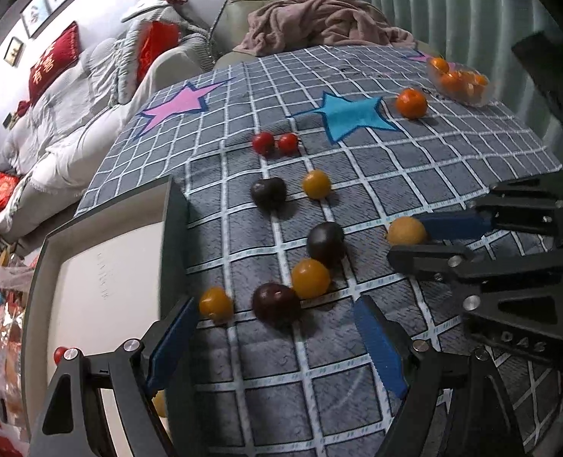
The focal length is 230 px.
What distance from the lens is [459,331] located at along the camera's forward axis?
101mm

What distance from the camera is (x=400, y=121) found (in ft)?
0.73

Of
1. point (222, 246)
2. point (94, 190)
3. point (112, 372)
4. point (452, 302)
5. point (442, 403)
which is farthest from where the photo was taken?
point (94, 190)

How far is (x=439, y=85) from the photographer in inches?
9.76

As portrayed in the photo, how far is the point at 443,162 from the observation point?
177 millimetres

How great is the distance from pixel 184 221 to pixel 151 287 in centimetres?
6.1

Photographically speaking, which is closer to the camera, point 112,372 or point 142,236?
point 112,372

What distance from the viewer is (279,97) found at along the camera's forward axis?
11.54 inches

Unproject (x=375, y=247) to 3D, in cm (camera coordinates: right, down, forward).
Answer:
(6.1, 1.2, 14.4)

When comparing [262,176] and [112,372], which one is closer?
[112,372]

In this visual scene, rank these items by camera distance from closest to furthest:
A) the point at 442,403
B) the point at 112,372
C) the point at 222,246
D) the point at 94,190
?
the point at 112,372, the point at 442,403, the point at 222,246, the point at 94,190

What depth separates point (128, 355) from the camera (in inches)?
2.42

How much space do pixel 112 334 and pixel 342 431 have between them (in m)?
0.17

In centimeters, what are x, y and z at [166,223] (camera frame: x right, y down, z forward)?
(-7.9, -0.4, 14.9)

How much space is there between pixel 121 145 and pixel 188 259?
316mm

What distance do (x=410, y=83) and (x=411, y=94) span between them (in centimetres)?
12.3

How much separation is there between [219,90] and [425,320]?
0.44 metres

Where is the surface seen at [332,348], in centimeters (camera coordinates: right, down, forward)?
(2.8, 6.6, 11.5)

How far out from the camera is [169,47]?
78.2 cm

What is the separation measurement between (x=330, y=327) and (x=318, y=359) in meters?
0.02

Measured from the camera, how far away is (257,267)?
0.491 ft

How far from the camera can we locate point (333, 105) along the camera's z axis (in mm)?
253

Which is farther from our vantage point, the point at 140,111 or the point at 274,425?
the point at 140,111
